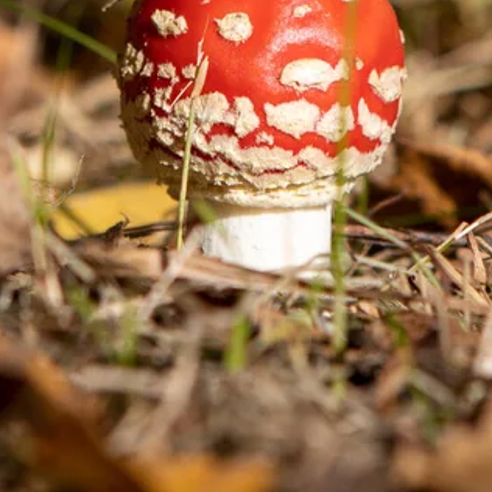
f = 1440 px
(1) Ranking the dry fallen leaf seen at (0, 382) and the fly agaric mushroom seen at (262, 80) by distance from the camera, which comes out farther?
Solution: I'd go with the fly agaric mushroom.
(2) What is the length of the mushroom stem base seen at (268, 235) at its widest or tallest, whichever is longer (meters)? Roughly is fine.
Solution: About 0.03 meters, I think.
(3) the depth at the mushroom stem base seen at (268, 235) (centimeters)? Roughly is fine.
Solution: 31 centimeters, roughly.
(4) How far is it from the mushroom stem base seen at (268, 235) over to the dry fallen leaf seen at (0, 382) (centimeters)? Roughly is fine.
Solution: Somewhere around 10 centimeters.
